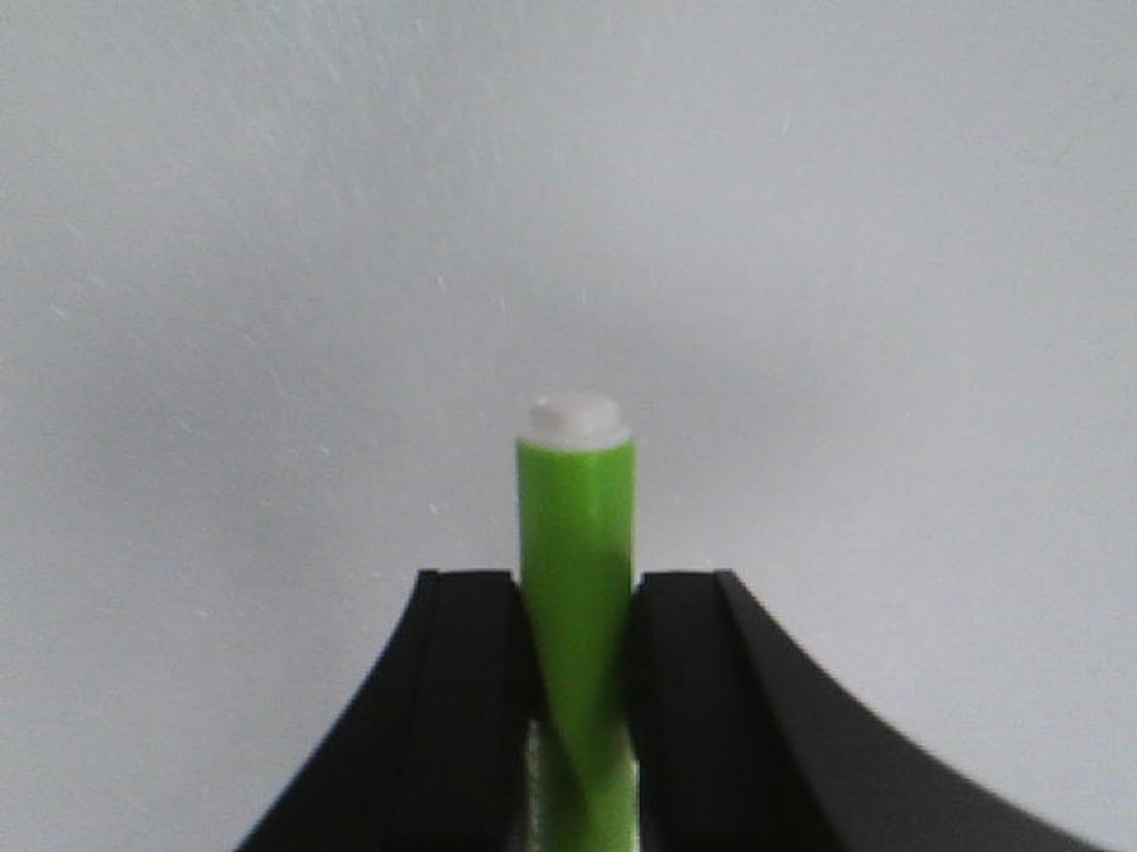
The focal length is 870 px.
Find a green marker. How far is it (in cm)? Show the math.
Pixel: (574, 453)
Endpoints: (532, 623), (625, 622)
Size in the image = √((625 - 532)² + (623 - 622)²) = 93 px
Physical size ≈ 1.1 cm
Distance = focal length · physical size / size in the image = 870 · 1.1 / 93 = 10.3 cm
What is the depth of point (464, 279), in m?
0.183
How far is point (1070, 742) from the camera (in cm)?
18.8
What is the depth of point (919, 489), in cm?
18.6
